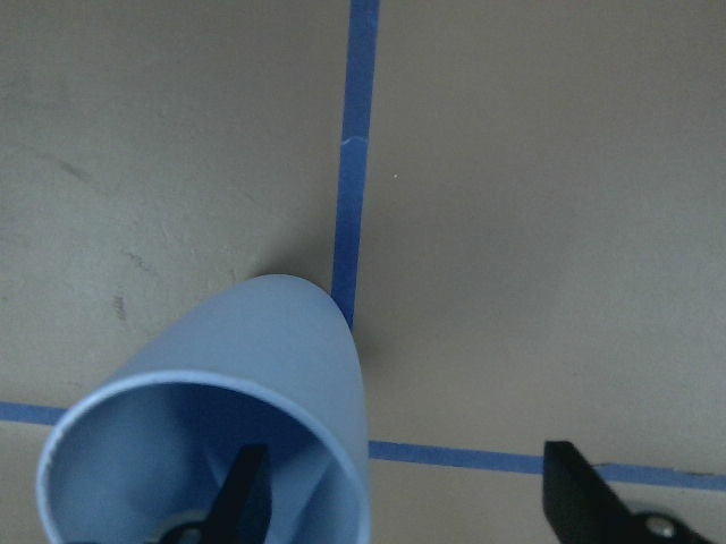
The camera sees the spot at (584, 308) at a depth of 8.4in.
The spot at (201, 317) sits 6.0in from the camera.
The z-distance from the camera to the spot at (256, 134) is 7.7in.
The vector from the spot at (201, 317) to the spot at (243, 125) has a length of 3.2in.
The real-world distance between the spot at (584, 308) and the spot at (256, 134) is approximately 5.7in.
Going straight from the spot at (303, 291) to the spot at (413, 92) covers 3.2in.
